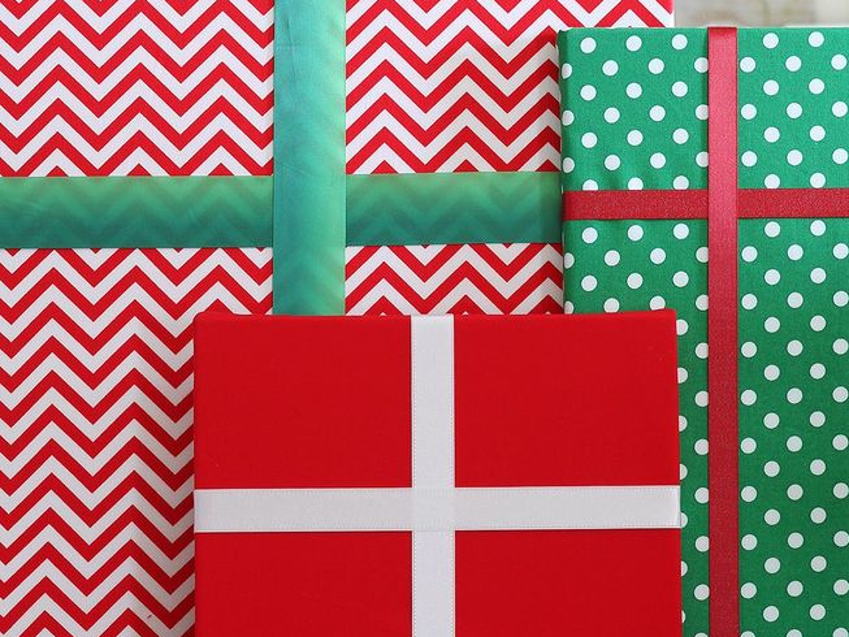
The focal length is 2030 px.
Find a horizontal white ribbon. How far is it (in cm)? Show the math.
Position in the image: (438, 508)
Edge pixels: (196, 512), (675, 508)
Apparent size = √((675 − 196)² + (512 − 508)²) = 479 px
Real size ≈ 24.8 cm
Distance from the camera = focal length × real size / apparent size = 2030 × 24.8 / 479 = 105.1 cm
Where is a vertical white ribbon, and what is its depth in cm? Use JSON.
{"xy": [432, 481], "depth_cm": 105.4}
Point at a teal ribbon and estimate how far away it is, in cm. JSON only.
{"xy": [307, 34], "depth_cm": 114.8}
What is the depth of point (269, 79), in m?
1.148
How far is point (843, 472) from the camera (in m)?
1.099
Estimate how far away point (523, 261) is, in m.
1.143
